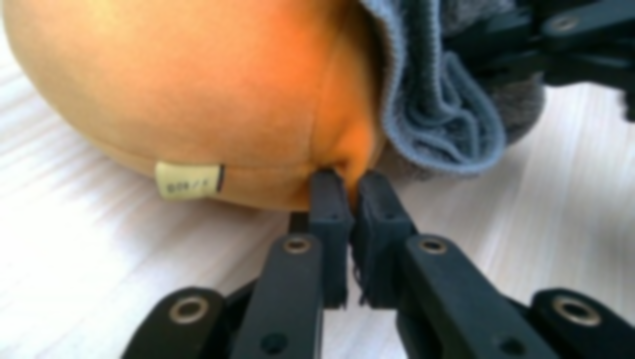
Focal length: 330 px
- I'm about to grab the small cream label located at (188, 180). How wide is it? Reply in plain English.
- Around 1.1 cm across.
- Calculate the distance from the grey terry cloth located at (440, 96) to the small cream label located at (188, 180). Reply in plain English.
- 8.7 cm or so.
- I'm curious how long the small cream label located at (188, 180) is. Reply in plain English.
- I'd say 1.9 cm.
